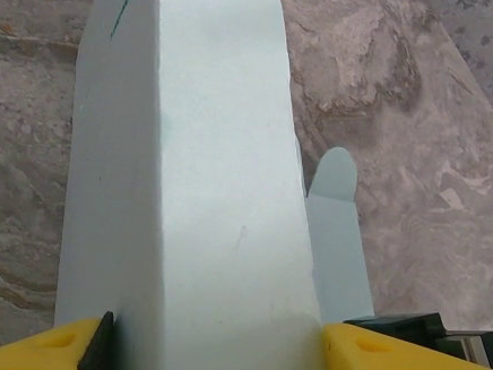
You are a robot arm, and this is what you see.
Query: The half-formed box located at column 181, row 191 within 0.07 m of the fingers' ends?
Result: yep
